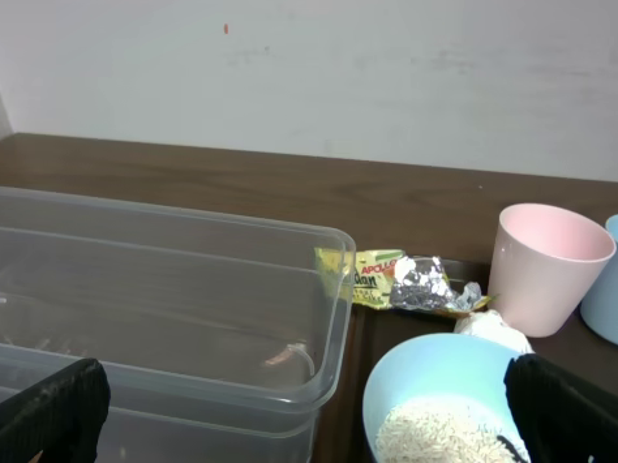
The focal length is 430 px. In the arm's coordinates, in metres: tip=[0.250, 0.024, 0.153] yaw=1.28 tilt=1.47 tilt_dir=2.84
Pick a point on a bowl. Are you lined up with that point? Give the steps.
Bowl: pixel (441, 364)
Spot straight below the gripper: below the image
Offset right in the image: about 0.091 m
Offset up in the image: about 0.116 m
Image right, in the arm's axes = (cos(yaw), sin(yaw)) = (cos(1.28), sin(1.28)) = (0.287, 0.958)
Image up, in the arm's axes = (-sin(yaw), cos(yaw)) = (-0.958, 0.287)
Move = offset right * image right + offset up * image up = 0.091 * (0.287, 0.958) + 0.116 * (-0.958, 0.287) = (-0.085, 0.120) m
New position = tip + move = (0.250, 0.024) + (-0.085, 0.120) = (0.165, 0.144) m
Distance to move = sqrt((-0.085)^2 + 0.120^2) = 0.147 m
Lined up (within 0.02 m)? 0.147 >= 0.02, so no
